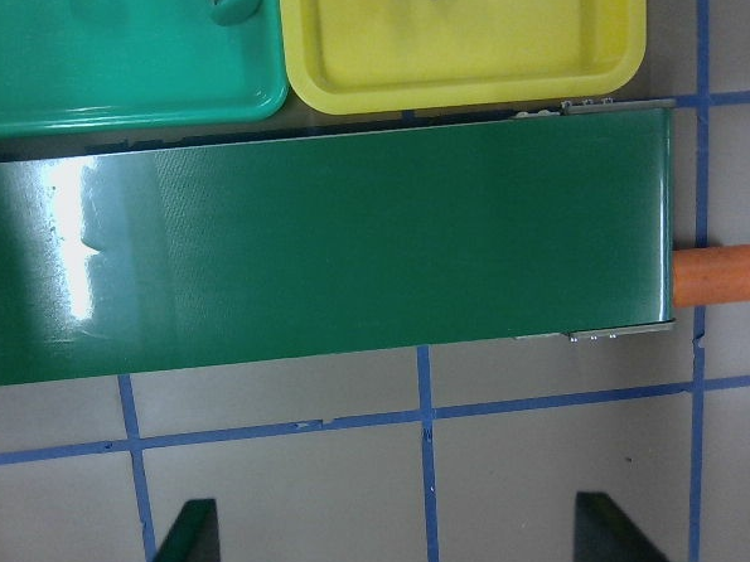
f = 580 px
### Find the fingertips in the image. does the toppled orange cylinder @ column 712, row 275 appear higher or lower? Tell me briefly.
In the image, the toppled orange cylinder @ column 712, row 275 appears higher than the fingertips.

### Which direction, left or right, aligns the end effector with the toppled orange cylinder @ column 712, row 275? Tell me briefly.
Should be right.

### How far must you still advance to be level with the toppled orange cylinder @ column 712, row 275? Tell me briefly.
Around 29.8 centimetres to go.

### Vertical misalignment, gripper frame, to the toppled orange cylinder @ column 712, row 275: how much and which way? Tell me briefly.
4.8 centimetres up relative to the gripper axis.

